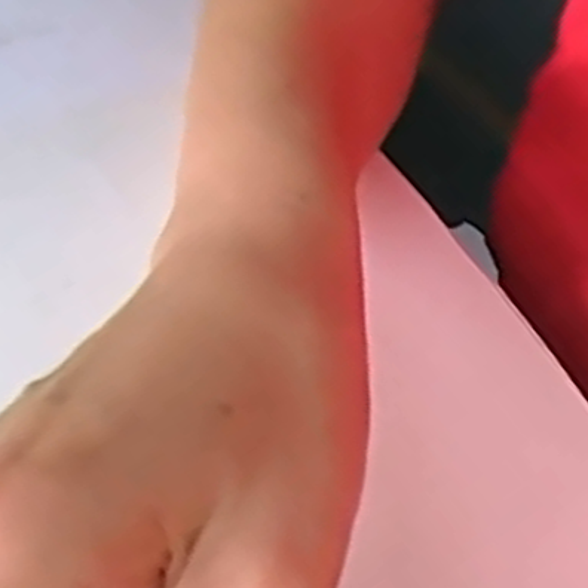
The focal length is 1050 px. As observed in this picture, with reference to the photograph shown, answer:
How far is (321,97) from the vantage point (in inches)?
9.84

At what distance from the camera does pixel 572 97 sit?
0.331 metres

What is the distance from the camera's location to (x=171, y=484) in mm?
155

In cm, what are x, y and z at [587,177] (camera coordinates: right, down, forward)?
(9.0, -3.6, 32.5)

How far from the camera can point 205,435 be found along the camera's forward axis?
0.161m

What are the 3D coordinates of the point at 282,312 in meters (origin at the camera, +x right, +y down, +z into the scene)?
(-0.002, 0.003, 0.181)

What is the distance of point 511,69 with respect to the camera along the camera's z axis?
53.3 cm

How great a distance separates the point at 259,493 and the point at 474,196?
40.1cm

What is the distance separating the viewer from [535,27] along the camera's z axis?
53.0 cm

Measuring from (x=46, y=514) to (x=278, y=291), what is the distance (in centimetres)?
5.9

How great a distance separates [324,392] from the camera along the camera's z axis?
0.178 metres

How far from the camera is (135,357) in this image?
17.3cm

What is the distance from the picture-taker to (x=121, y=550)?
0.150 metres

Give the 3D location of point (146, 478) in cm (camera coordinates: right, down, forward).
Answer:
(-2.2, 2.7, 15.3)
